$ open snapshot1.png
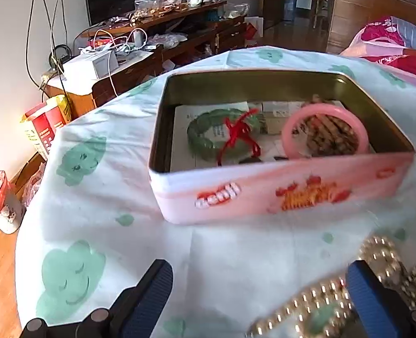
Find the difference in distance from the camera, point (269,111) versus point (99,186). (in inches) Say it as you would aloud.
three inches
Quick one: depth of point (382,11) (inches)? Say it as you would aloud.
seventy-four inches
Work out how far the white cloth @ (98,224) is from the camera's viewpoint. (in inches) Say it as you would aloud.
seven inches
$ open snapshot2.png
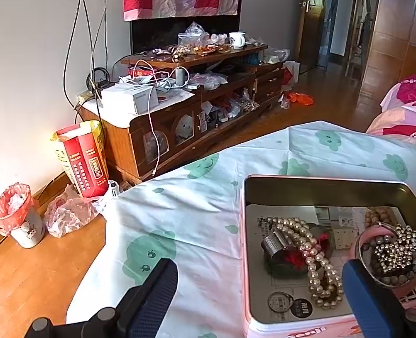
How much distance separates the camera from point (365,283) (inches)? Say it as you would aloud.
three inches
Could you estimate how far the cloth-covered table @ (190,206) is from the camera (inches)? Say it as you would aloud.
ten inches
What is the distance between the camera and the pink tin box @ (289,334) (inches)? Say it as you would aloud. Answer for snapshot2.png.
five inches
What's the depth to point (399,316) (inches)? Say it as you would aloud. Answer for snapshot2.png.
two inches
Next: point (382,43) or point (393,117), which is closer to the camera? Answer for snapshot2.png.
point (393,117)
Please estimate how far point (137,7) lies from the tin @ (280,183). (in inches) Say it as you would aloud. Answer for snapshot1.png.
fifty-six inches
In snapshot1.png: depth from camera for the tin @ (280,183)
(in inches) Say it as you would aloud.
six inches
